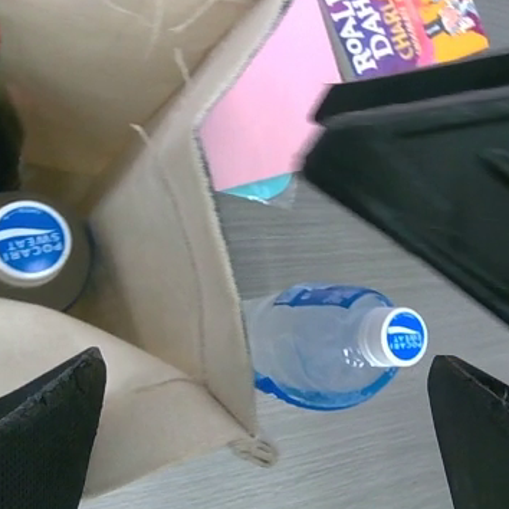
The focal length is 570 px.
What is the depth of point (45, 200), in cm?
21.6
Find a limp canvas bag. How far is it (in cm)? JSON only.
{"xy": [108, 23], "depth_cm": 19.3}
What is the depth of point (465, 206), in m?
0.11
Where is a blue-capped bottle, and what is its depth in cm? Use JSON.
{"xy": [329, 344], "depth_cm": 30.8}
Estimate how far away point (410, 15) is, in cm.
56.2
